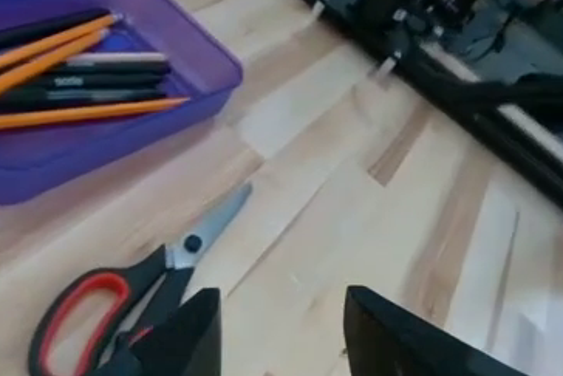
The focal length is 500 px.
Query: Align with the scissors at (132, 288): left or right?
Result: left
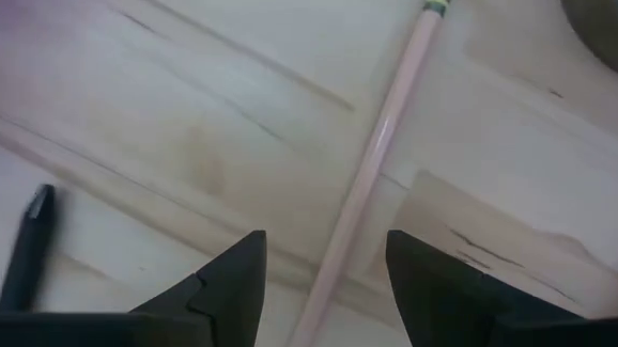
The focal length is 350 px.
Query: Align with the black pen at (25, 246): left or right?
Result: left
